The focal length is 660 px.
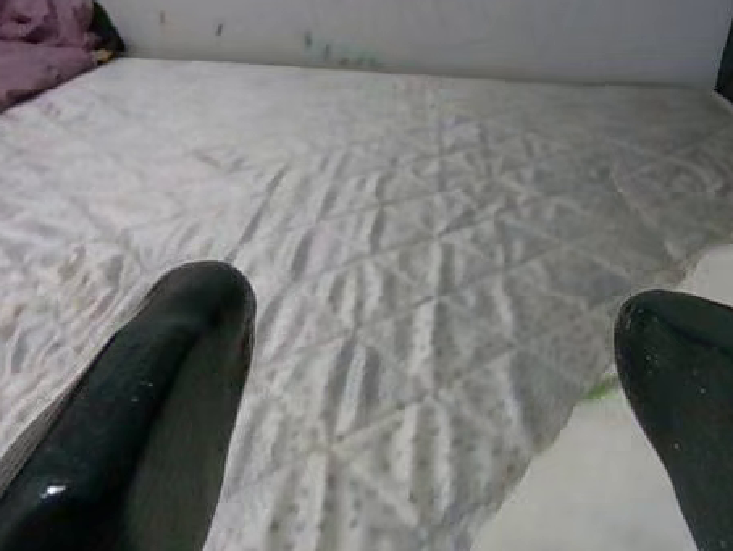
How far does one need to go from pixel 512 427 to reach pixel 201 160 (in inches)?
24.03

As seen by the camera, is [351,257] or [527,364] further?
[351,257]

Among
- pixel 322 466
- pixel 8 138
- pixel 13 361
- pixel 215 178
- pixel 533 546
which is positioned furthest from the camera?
pixel 8 138

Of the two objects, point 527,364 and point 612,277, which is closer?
point 527,364

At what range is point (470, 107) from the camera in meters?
1.168

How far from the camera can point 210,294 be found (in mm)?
91

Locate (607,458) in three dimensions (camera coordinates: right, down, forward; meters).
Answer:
(0.115, 0.087, 0.305)

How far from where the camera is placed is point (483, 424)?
1.568 feet

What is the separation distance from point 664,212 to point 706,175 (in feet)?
0.576

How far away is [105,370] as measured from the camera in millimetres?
70

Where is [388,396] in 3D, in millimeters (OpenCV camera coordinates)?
(17, 92, 500)

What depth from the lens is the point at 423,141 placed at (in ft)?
3.273

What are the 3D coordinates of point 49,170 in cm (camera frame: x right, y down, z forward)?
(-41.4, -13.7, 87.6)

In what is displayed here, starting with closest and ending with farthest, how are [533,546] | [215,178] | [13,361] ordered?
[533,546]
[13,361]
[215,178]

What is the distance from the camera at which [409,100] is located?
1.188 meters

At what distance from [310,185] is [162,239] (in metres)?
0.212

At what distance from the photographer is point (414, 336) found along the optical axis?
1.856ft

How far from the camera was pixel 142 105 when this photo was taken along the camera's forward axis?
1.127 meters

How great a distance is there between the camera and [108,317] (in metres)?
0.586

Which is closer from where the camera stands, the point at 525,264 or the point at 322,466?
the point at 322,466

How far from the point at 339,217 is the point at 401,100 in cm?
49.6

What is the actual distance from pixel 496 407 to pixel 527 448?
0.143 ft

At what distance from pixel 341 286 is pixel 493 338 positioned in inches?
6.14
